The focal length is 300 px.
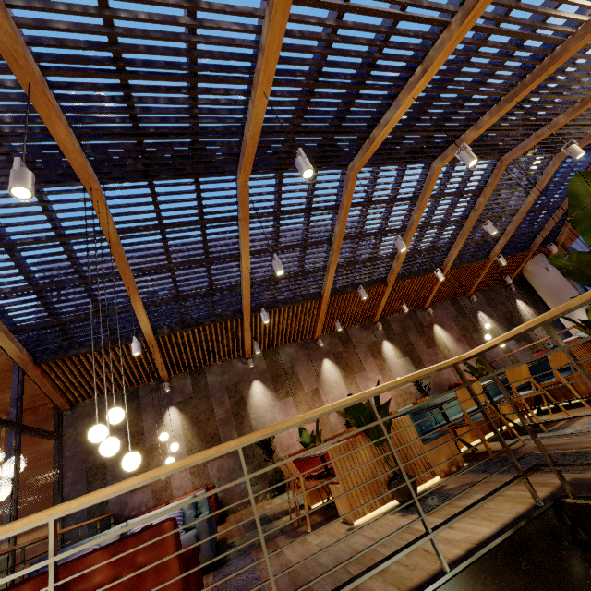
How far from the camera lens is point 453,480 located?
344 centimetres

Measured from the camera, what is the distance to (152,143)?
15.9 ft

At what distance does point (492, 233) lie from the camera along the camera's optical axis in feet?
22.7

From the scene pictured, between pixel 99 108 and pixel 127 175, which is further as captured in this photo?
pixel 127 175

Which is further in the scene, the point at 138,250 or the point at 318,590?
the point at 138,250

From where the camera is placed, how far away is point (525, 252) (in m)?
13.6

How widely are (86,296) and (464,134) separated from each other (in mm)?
9580

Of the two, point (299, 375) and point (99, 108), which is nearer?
point (99, 108)

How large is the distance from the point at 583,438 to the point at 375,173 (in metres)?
6.58

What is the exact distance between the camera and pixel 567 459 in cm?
275

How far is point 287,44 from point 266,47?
0.50 m

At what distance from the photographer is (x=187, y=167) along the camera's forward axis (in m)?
5.69

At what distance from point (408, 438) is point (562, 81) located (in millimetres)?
7920

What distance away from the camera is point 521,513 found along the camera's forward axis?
2139 mm

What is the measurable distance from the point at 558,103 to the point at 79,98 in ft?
31.8

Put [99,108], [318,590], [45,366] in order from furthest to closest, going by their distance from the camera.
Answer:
[45,366]
[99,108]
[318,590]

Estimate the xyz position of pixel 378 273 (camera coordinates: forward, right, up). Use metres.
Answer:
(10.41, 2.91, 0.76)

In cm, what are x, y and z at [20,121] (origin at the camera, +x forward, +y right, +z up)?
(384, -357, 226)

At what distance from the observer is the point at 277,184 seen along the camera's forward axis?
670 centimetres

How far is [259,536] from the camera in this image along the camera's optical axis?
1.68m

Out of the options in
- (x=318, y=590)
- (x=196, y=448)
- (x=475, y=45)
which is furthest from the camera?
(x=196, y=448)

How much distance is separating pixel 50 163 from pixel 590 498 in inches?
285

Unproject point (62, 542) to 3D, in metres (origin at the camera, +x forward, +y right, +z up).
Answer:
(7.09, -5.59, -5.93)
